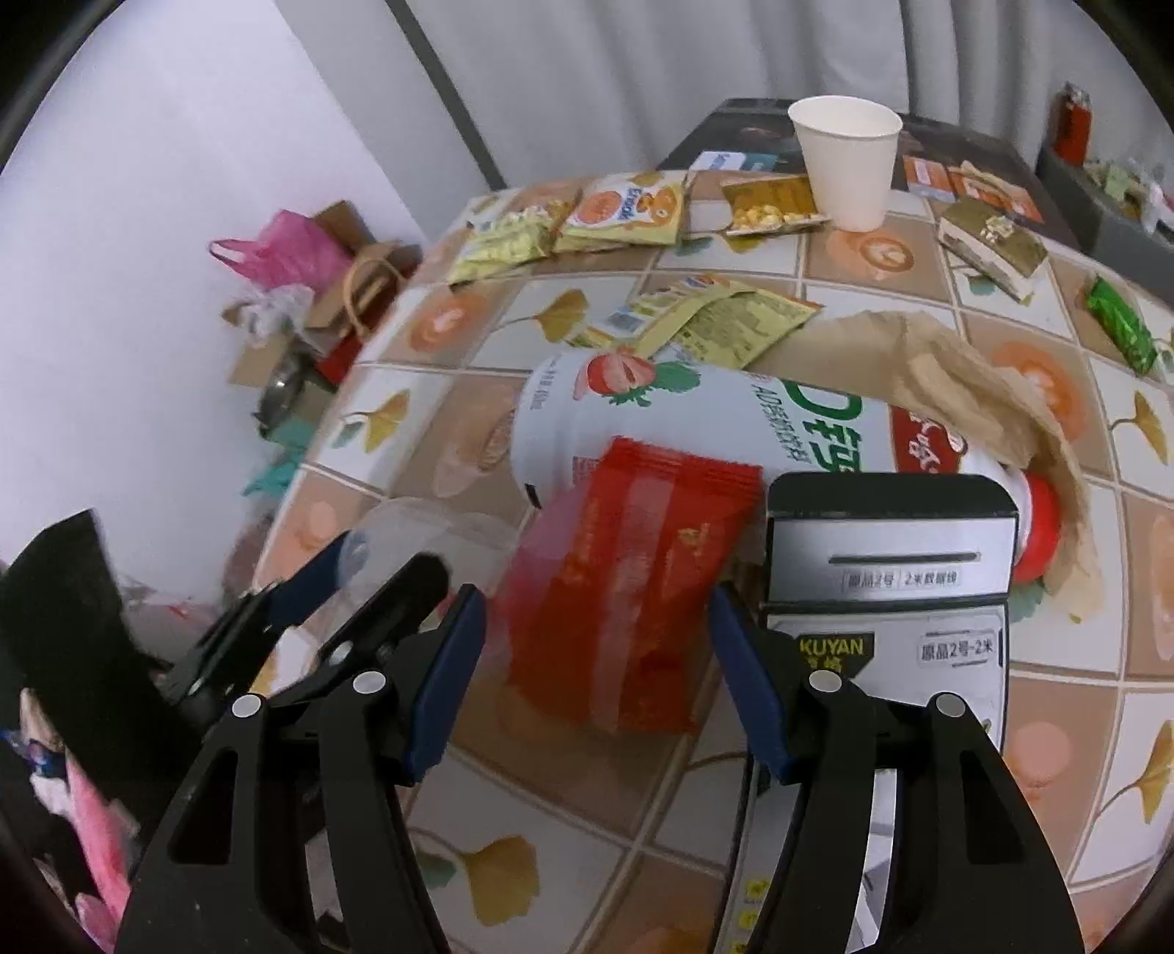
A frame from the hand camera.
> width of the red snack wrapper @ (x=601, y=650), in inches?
Roughly 2.1 in.
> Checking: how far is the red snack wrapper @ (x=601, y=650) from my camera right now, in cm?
Somewhere near 11.4 cm.
